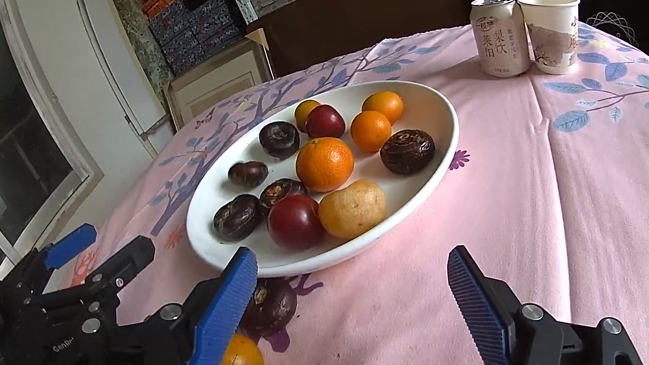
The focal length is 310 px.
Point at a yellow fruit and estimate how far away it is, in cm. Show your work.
Location: (355, 208)
Edges: (322, 224), (384, 196)
Apparent size = sqrt((384 - 322)**2 + (224 - 196)**2) = 68 px
Physical size ~ 4.1 cm
Depth = focal length * physical size / apparent size = 310 * 4.1 / 68 = 18.7 cm
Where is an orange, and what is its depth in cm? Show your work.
Location: (325, 160)
Edges: (304, 183), (345, 143)
Apparent size = sqrt((345 - 304)**2 + (183 - 143)**2) = 57 px
Physical size ~ 4.4 cm
Depth = focal length * physical size / apparent size = 310 * 4.4 / 57 = 23.9 cm
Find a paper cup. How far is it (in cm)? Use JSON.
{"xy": [551, 13], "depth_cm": 22.9}
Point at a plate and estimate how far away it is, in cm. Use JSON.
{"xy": [427, 109], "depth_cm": 27.1}
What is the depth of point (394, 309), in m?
0.16
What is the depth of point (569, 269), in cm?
12.9
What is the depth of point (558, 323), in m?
0.06
